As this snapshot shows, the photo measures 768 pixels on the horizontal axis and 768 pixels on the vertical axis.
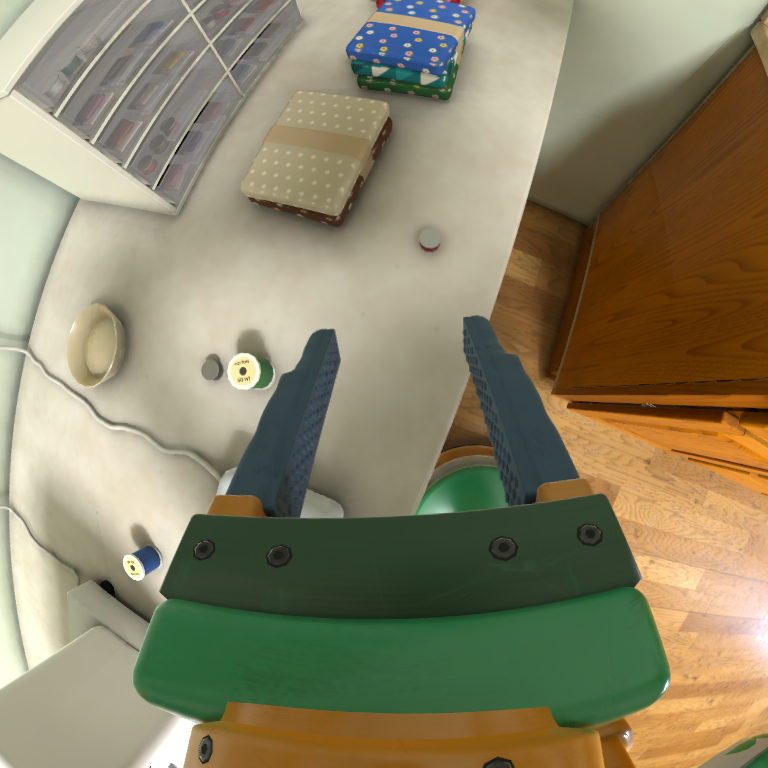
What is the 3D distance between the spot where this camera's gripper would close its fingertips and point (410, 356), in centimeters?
17.3

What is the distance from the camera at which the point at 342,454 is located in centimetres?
34.2

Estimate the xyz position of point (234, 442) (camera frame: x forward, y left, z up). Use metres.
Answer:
(0.352, 0.148, -0.058)

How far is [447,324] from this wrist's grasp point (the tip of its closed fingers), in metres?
0.18

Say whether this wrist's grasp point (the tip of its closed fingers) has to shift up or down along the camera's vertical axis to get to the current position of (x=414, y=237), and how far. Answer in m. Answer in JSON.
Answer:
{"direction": "up", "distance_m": 0.120}

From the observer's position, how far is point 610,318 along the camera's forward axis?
2.339 ft

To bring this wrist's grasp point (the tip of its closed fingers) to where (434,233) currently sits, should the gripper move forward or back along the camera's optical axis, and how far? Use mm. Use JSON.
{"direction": "forward", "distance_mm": 161}

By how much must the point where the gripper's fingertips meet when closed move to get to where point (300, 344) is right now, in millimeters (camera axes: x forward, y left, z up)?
(181, 86, 17)

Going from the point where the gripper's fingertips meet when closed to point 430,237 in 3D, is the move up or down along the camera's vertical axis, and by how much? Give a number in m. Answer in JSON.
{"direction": "up", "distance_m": 0.115}

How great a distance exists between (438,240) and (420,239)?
1.7 centimetres

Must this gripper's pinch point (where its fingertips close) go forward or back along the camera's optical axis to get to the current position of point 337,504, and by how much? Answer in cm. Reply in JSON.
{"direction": "forward", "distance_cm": 15.3}

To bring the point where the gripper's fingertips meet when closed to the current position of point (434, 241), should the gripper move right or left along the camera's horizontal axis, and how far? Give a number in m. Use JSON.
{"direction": "right", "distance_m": 0.039}

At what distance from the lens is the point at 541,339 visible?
1065 mm

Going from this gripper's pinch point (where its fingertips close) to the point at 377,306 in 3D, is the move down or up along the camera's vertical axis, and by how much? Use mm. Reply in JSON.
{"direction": "up", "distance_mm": 51}

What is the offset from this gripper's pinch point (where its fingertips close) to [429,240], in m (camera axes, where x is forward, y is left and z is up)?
(0.161, -0.035, 0.112)

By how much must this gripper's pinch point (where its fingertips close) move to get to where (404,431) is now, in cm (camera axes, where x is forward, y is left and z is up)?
(17.1, -1.1, -6.3)

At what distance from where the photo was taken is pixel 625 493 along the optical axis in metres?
1.02

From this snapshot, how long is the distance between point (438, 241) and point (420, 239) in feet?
0.06

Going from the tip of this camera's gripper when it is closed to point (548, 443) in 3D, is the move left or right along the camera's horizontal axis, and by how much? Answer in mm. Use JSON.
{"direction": "right", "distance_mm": 33}

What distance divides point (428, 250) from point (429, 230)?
0.063ft
